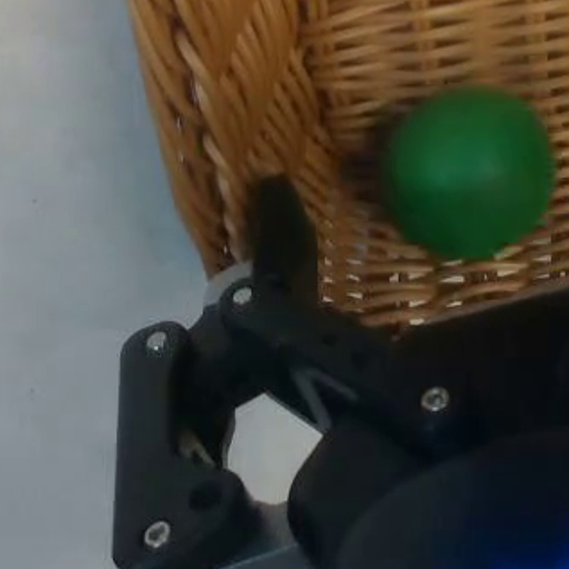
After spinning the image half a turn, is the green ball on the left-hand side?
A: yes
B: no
A

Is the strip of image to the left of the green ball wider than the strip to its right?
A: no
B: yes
B

